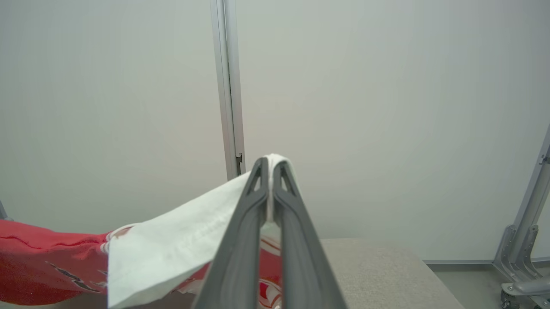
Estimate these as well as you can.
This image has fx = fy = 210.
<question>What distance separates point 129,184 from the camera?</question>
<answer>About 29.7 in.</answer>
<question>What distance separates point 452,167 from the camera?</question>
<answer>About 27.0 in.</answer>
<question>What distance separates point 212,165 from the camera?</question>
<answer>About 28.7 in.</answer>
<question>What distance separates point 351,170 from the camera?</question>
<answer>About 27.9 in.</answer>
